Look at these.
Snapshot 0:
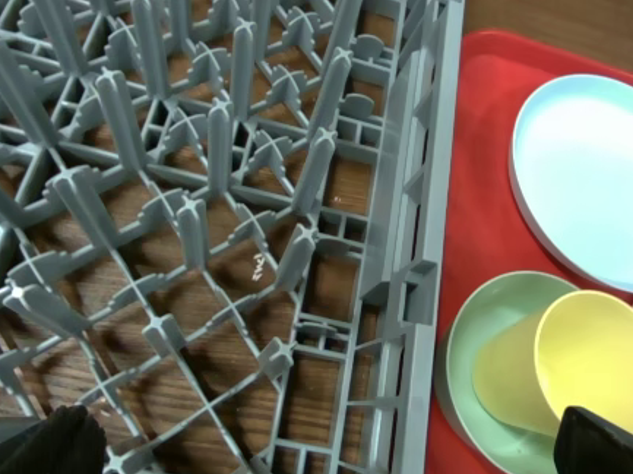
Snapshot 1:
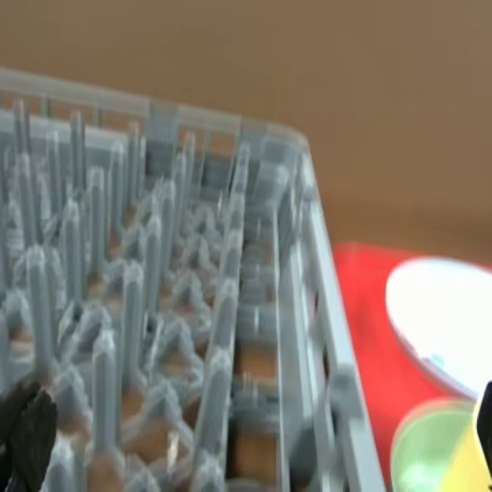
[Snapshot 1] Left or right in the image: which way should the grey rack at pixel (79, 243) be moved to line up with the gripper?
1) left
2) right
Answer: 2) right
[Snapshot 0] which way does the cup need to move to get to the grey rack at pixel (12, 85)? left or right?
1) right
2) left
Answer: 2) left
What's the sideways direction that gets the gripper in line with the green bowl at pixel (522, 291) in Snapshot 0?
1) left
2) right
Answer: 2) right
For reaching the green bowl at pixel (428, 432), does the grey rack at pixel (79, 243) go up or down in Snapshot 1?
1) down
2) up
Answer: 1) down
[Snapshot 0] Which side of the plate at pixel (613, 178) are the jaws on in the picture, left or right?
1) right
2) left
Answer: 2) left
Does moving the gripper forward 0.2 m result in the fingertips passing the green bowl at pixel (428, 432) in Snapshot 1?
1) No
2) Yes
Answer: 2) Yes
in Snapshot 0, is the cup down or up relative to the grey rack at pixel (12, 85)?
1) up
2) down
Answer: 2) down
